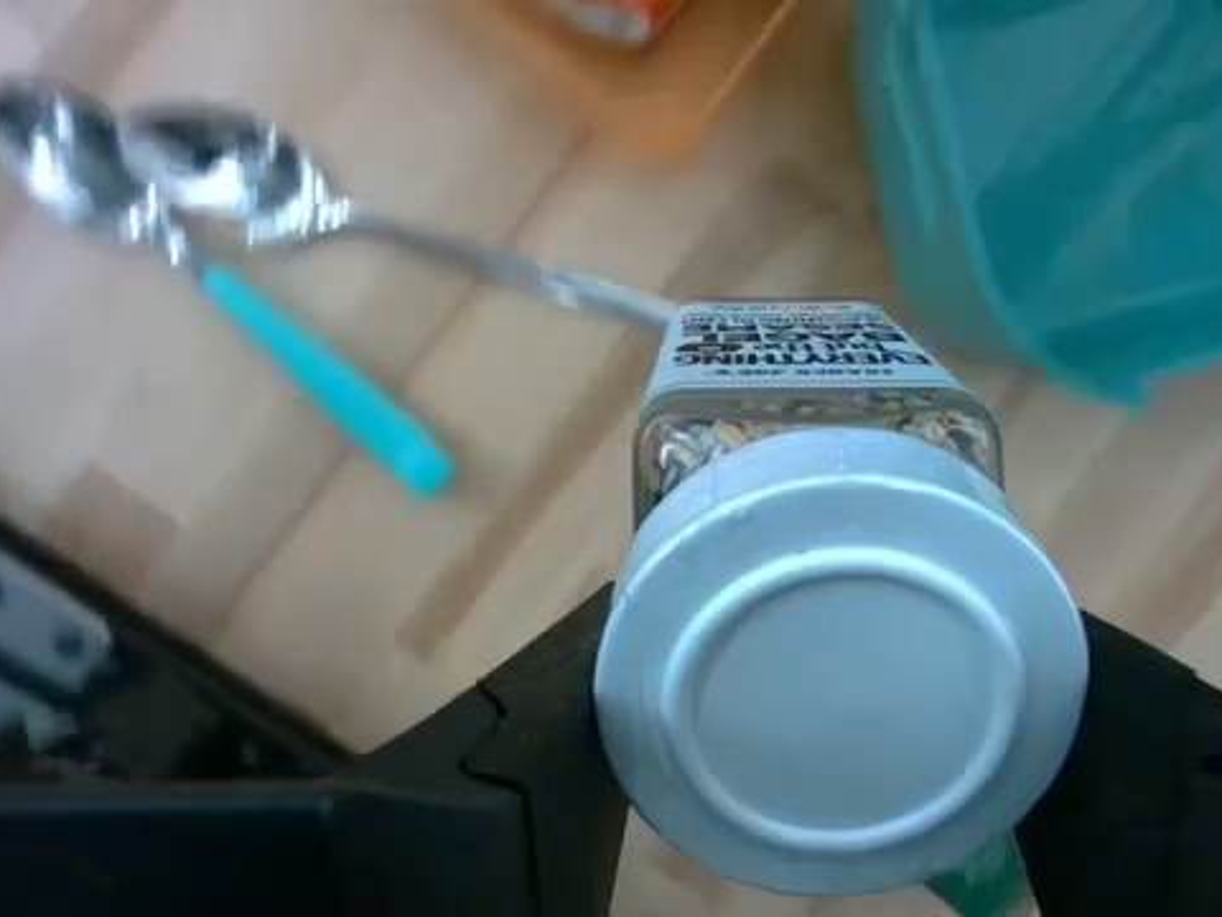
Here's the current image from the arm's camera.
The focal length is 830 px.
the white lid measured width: 4.5 centimeters
